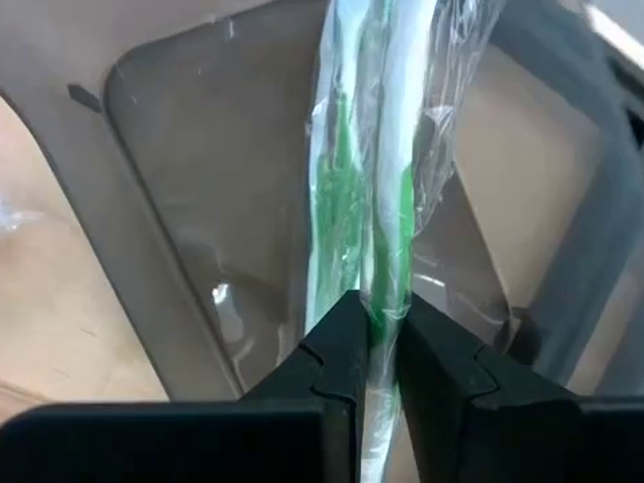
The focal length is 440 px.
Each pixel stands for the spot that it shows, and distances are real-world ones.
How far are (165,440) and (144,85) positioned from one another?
158 mm

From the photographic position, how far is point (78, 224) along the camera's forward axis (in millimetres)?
164

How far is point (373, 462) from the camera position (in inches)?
4.03

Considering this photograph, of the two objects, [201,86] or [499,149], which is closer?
[201,86]

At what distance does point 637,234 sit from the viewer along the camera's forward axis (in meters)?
0.182

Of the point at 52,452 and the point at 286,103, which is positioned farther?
the point at 286,103

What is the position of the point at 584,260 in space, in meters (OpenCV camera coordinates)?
(0.113, 0.008, 0.181)

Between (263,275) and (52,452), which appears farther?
(263,275)

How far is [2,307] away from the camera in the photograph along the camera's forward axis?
161 millimetres

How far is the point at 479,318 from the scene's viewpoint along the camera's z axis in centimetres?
19.0

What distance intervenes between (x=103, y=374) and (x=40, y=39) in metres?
0.123

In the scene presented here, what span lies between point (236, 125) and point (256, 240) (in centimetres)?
4.5

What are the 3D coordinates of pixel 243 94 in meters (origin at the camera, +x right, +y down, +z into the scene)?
(-0.030, -0.057, 0.171)

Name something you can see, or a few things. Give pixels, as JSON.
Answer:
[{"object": "wrapped green toothbrush", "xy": [369, 175]}]

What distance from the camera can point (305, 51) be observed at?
17.3 centimetres

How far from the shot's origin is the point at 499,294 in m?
0.191

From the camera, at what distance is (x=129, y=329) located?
6.62 inches

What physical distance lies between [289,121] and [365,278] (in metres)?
0.102
